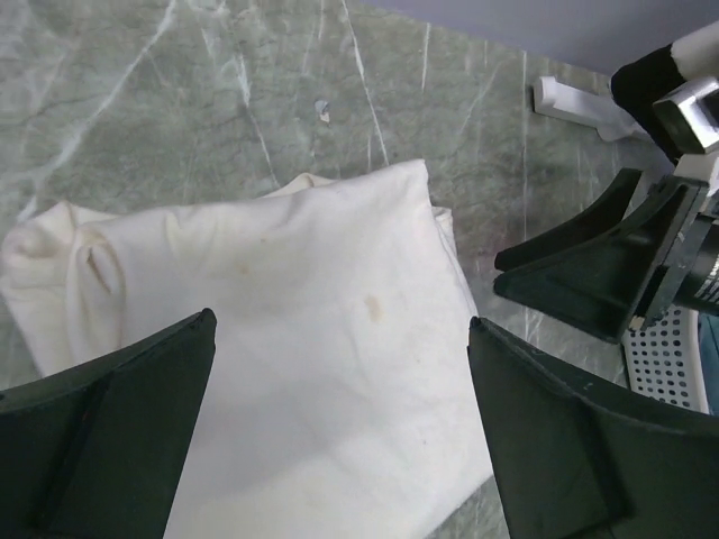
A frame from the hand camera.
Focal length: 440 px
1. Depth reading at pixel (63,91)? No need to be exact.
215mm.
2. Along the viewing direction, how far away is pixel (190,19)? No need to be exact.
256mm.
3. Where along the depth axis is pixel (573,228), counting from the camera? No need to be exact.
329mm.
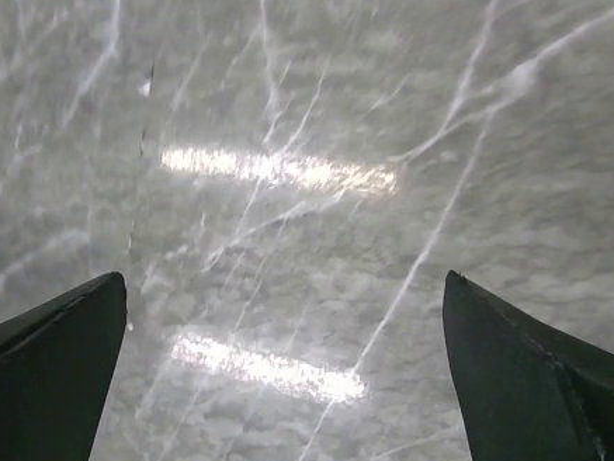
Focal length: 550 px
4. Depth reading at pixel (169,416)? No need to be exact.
356mm.
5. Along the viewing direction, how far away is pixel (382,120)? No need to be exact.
312mm.
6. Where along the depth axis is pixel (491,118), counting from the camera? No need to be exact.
294mm.
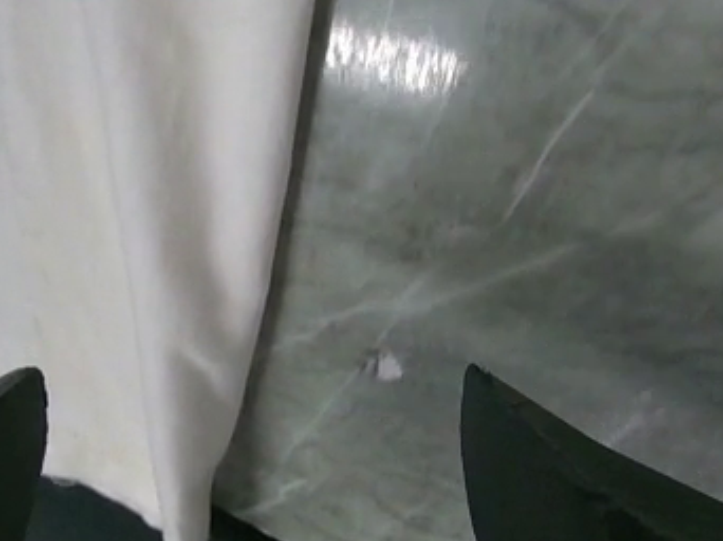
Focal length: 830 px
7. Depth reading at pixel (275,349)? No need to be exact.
215mm.
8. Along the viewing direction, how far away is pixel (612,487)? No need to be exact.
94mm.
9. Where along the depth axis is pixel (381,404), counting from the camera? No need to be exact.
207mm.
